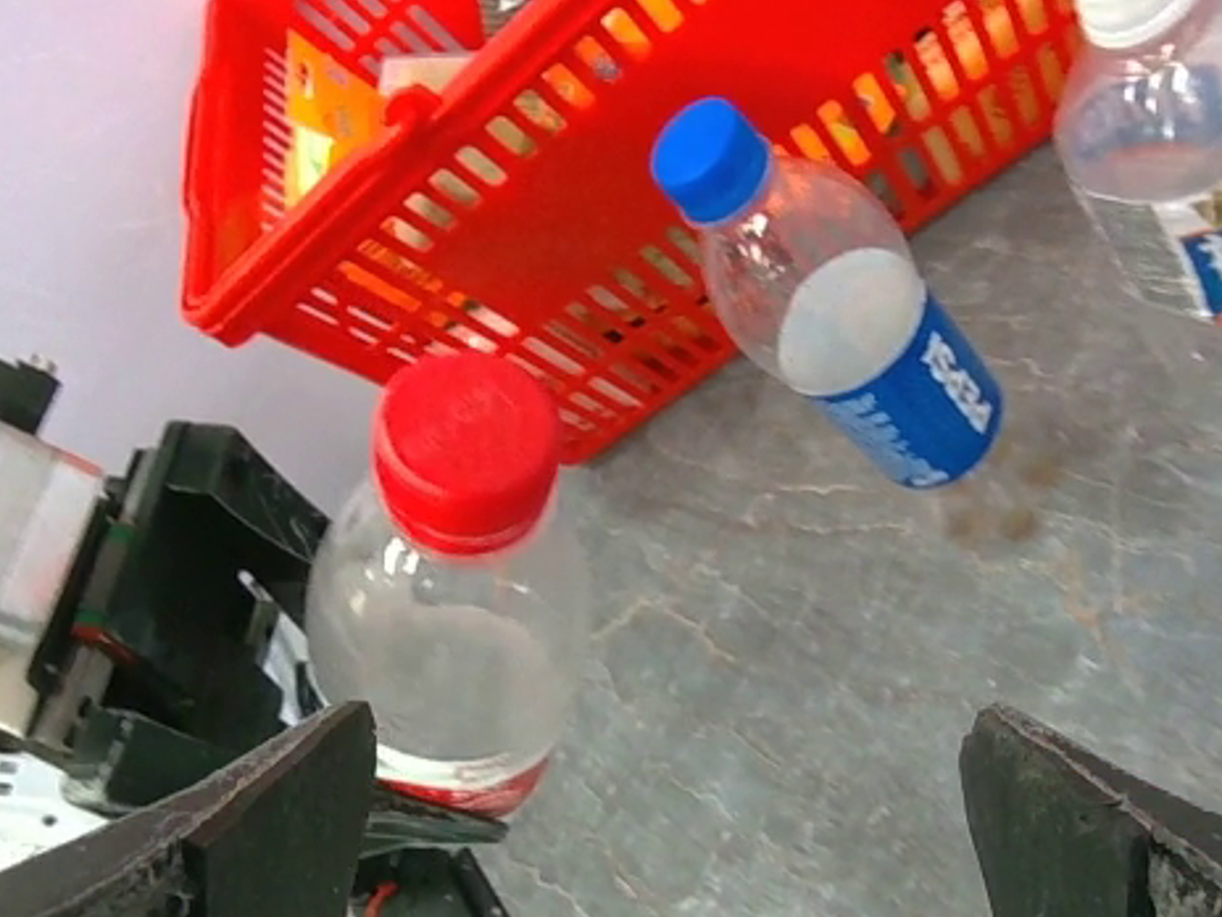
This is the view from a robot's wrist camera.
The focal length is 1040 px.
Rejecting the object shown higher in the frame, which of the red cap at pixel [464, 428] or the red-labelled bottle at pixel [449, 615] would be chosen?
the red-labelled bottle
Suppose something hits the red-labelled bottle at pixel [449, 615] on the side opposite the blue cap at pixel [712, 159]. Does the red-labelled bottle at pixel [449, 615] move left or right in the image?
right
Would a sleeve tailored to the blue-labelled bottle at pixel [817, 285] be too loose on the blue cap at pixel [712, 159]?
yes
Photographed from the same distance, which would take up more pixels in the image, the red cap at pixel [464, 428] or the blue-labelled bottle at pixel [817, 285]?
the blue-labelled bottle
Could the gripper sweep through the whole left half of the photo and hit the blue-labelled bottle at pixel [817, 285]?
no
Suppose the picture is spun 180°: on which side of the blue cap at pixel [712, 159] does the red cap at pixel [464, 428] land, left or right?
right
